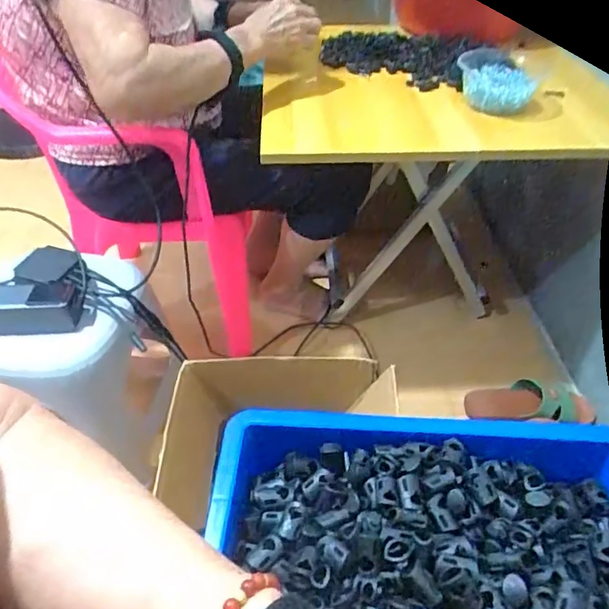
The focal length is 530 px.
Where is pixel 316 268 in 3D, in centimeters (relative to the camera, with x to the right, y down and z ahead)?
(3.1, -8.8, 131.4)

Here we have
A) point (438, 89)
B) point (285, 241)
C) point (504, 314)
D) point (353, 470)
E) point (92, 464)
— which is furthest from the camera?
point (504, 314)

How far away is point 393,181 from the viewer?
124.1cm

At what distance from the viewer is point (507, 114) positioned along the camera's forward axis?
2.723 feet

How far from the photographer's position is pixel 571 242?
1034 millimetres

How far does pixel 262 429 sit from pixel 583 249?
919 millimetres

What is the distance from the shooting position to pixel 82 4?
646 millimetres

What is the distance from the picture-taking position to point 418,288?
4.036 ft

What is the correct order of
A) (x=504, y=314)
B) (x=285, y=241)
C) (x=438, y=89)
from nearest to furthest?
(x=438, y=89)
(x=285, y=241)
(x=504, y=314)

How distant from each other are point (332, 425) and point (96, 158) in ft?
2.244

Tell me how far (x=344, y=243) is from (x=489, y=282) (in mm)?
408

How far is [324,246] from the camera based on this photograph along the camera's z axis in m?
1.048

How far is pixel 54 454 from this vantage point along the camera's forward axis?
26.2cm

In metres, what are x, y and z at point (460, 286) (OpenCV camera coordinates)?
(0.352, -0.041, 1.199)

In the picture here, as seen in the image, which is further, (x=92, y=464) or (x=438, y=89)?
(x=438, y=89)

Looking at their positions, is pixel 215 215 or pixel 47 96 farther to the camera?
pixel 215 215

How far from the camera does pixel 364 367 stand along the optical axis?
790mm

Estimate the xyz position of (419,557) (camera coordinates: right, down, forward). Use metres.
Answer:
(0.055, 0.121, 0.256)

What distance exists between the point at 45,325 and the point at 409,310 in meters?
0.794

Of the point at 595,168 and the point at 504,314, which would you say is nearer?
the point at 595,168

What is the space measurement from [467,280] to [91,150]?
0.800m

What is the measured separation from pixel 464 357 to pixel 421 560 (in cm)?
100.9
